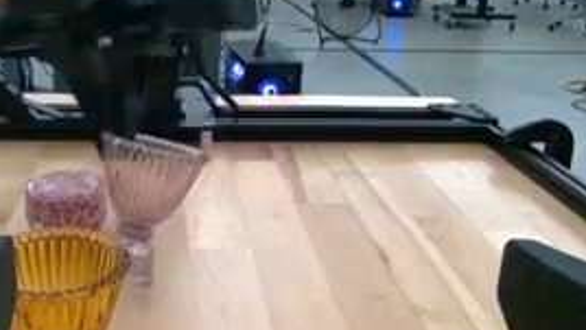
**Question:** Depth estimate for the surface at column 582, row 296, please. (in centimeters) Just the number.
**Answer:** 9.3

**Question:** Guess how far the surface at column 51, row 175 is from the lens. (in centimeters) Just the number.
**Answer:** 52.7

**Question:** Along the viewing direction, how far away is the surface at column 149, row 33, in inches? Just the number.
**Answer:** 16.8

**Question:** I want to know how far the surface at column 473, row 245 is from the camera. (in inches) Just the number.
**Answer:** 22.5

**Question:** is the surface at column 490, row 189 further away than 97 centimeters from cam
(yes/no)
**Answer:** No

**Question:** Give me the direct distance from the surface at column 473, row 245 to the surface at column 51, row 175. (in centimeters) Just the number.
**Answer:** 33.0

